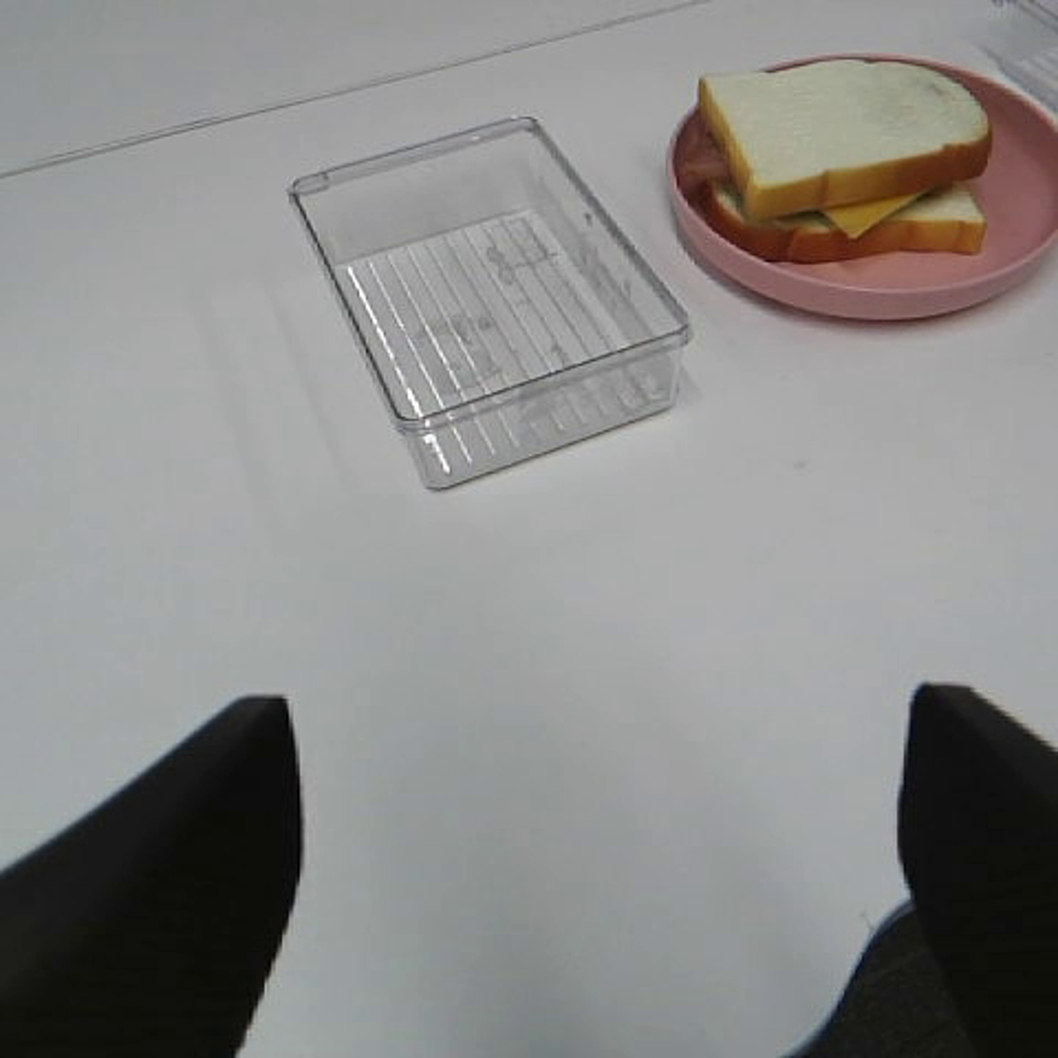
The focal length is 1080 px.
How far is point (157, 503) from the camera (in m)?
0.47
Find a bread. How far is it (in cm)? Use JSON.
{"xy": [836, 131], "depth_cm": 54.4}
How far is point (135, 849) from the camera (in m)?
0.09
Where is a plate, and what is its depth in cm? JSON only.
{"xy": [1028, 188], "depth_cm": 57.4}
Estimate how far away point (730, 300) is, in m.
0.55
